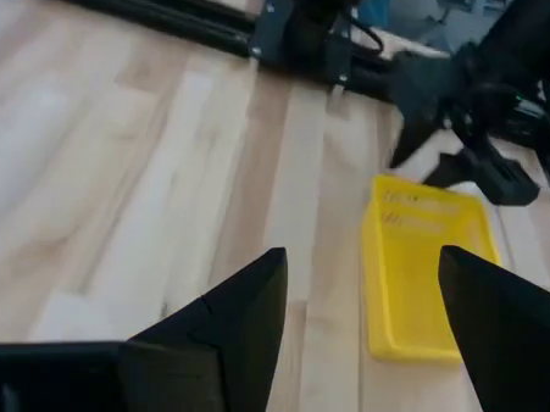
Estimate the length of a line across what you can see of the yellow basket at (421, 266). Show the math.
Actual size ~ 15.0 cm
Opposite edges: (426, 361), (434, 188)
Size in pixels = sqrt((434 - 426)**2 + (361 - 188)**2) = 173 px
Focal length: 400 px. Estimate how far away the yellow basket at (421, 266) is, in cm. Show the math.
Depth = focal length * actual size / size in pixels = 400 * 15.0 / 173 = 34.7 cm
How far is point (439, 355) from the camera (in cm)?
30.0
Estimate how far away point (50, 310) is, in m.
0.251
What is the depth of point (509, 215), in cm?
46.6
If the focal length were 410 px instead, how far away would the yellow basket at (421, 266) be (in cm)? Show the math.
Depth = focal length * actual size / size in pixels = 410 * 15.0 / 173 = 35.5 cm
